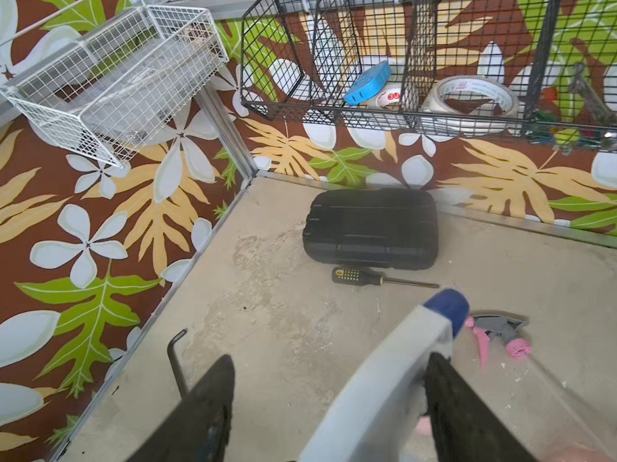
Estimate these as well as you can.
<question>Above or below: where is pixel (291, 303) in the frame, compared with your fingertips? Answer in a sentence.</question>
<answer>In the frame, pixel (291, 303) is above the fingertips.</answer>
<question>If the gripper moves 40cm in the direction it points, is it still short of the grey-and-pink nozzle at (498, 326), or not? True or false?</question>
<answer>False.</answer>
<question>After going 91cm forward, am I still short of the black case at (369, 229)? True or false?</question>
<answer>False.</answer>
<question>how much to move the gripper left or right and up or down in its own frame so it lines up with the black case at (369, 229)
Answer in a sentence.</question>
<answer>The sideways and vertical offset from the gripper's axis to the black case at (369, 229) is 7.3cm to the right and 18.0cm down.</answer>
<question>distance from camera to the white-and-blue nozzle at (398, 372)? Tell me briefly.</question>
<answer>About 7.8cm.</answer>
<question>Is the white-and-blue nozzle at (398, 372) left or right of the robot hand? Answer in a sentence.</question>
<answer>That's right.</answer>
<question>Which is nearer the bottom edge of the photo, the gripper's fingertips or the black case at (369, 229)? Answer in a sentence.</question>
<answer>The gripper's fingertips are nearer the bottom of the photo than the black case at (369, 229).</answer>
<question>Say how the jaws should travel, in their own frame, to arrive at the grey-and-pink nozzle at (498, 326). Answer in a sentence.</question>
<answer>Move the gripper 25.5cm to the right, 25.5cm down and 25.1cm forward.</answer>
